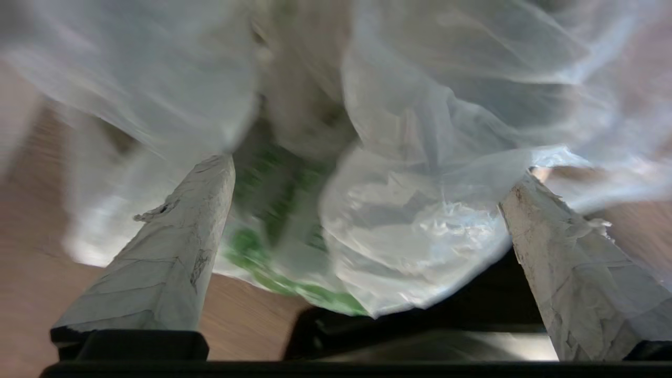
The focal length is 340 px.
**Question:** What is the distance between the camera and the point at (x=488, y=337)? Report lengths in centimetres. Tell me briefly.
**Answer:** Measured from the camera, the point at (x=488, y=337) is 33.5 centimeters away.

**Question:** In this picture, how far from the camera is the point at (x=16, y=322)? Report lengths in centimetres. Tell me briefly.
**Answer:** The range from the camera to the point at (x=16, y=322) is 104.9 centimeters.

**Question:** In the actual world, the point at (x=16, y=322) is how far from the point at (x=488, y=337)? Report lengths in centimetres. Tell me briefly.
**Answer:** The real-world distance between the point at (x=16, y=322) and the point at (x=488, y=337) is approximately 138.8 centimeters.

